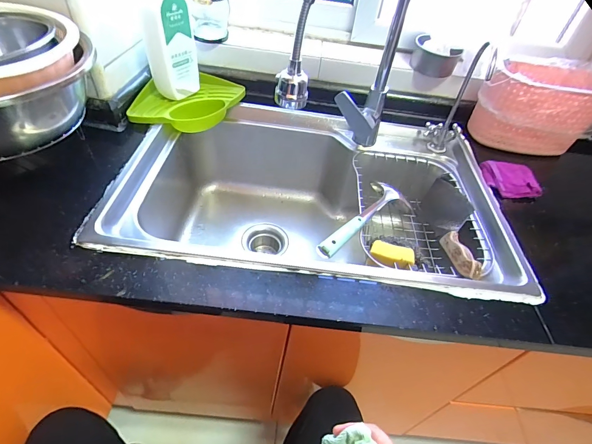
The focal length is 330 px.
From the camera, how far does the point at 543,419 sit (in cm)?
108.9

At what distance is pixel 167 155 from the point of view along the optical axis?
0.669 meters

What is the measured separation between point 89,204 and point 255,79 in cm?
48.6

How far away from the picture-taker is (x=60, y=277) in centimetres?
43.7

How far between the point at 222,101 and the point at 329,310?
53.2 centimetres

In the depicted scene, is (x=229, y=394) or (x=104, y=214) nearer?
(x=104, y=214)

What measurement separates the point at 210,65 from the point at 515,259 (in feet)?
2.486

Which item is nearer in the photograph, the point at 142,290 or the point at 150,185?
the point at 142,290

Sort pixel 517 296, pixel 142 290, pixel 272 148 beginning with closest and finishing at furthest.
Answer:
pixel 142 290, pixel 517 296, pixel 272 148

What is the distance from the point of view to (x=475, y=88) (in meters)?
0.818

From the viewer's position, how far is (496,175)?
69.5 cm

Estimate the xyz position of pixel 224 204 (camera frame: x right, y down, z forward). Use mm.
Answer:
(-192, -47, 899)

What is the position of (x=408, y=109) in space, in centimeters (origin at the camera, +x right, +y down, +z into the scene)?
(29.2, -29.2, 86.6)

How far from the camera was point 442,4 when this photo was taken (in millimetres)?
902

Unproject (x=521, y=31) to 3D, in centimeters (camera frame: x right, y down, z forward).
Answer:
(66.5, -56.2, 98.5)

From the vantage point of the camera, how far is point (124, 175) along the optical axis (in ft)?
1.863

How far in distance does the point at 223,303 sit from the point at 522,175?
0.657 meters

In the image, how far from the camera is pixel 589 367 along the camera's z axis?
0.816 meters

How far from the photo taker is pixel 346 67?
78.7cm

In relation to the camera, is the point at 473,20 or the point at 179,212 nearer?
the point at 179,212

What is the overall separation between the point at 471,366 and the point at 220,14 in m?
1.254

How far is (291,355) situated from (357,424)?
436 millimetres

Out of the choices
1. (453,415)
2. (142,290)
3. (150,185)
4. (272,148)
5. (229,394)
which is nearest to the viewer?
(142,290)
